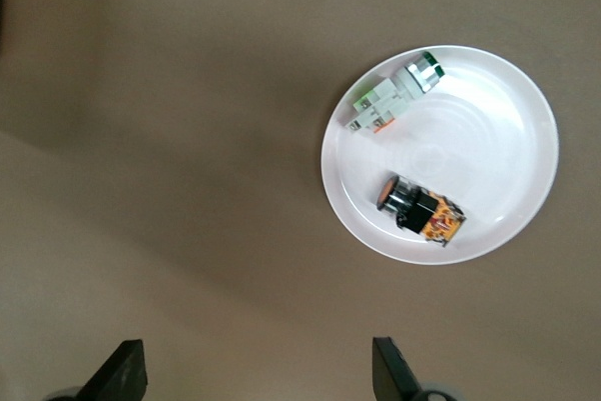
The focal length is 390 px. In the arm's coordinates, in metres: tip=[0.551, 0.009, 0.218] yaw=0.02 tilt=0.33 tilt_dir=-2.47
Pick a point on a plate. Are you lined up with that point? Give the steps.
Plate: pixel (477, 140)
Going straight down, the gripper lands at: (327, 202)
Error right in the image ~ 0.122 m
Error up in the image ~ 0.057 m
Image right, in the arm's axes = (cos(yaw), sin(yaw)) = (cos(0.02), sin(0.02)) = (1.000, 0.020)
Image up, in the arm's axes = (-sin(yaw), cos(yaw)) = (-0.020, 1.000)
Move = error right * image right + error up * image up = 0.122 * (1.000, 0.020) + 0.057 * (-0.020, 1.000) = (0.121, 0.059) m
New position = tip + move = (0.551, 0.009) + (0.121, 0.059) = (0.672, 0.068) m
Length of the move = sqrt(0.121**2 + 0.059**2) = 0.135 m
Lined up (within 0.02 m)? 0.135 >= 0.02, so no
